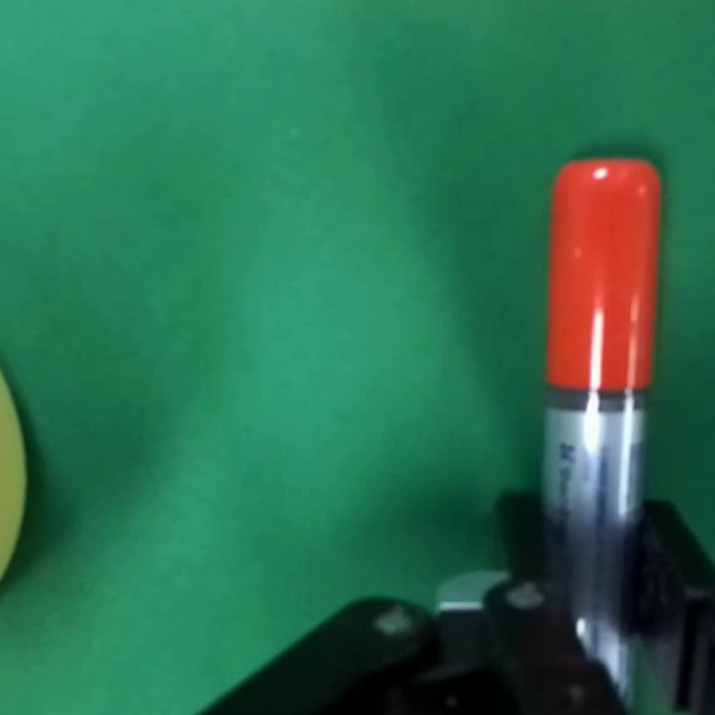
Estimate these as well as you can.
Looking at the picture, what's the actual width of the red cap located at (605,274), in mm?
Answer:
18 mm.
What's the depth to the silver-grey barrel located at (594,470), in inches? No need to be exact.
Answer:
6 in.
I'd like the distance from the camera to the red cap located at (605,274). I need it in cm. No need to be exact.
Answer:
15 cm.
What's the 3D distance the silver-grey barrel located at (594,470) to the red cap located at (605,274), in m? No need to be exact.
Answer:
0.03 m.
